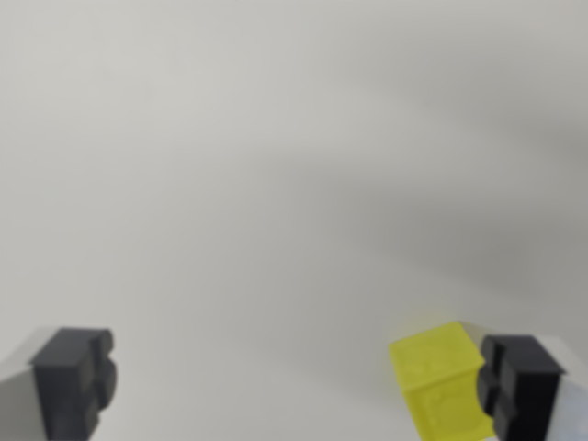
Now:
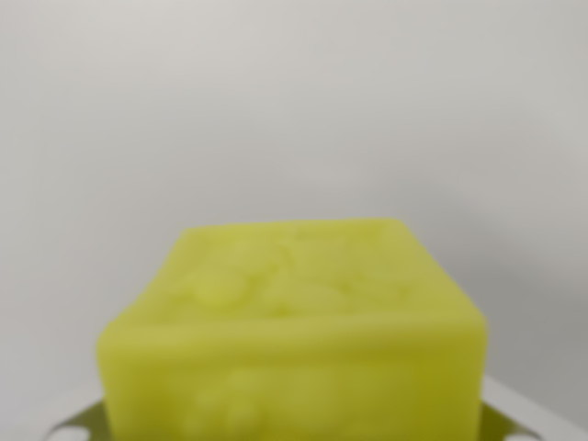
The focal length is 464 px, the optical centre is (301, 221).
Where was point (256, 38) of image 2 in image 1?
[383, 274]
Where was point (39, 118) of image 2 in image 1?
[266, 359]
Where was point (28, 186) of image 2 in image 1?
[268, 400]
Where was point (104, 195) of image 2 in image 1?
[315, 390]
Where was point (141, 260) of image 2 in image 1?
[349, 422]
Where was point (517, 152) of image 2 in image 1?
[575, 283]
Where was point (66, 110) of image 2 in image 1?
[280, 350]
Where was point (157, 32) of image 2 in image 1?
[322, 291]
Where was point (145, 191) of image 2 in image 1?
[340, 380]
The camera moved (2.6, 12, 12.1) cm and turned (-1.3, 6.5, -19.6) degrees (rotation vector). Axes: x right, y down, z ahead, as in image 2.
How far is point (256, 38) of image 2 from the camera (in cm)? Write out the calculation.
In image 1: (383, 274)
Lens distortion: small
Corrected for the turn = (383, 274) rotated by (1.3, -6.5, 19.6) degrees = (310, 278)
Parallax in y = 278 - 38 = 240 px
Pixels from centre = 278 - 221 = 57 px
Depth = (focal length * move down - pixels from centre * move ahead) / parallax = (464 * 12 - 57 * 12.1) / 240 = (5568 - 689.7) / 240 = 4878.3 / 240 = 20.3 cm
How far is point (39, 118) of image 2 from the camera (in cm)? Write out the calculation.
In image 1: (266, 359)
Lens distortion: small
Corrected for the turn = (266, 359) rotated by (1.3, -6.5, 19.6) degrees = (170, 322)
Parallax in y = 322 - 118 = 204 px
Pixels from centre = 322 - 221 = 101 px
Depth = (focal length * move down - pixels from centre * move ahead) / parallax = (464 * 12 - 101 * 12.1) / 204 = (5568 - 1222.1) / 204 = 4345.9 / 204 = 21.3 cm
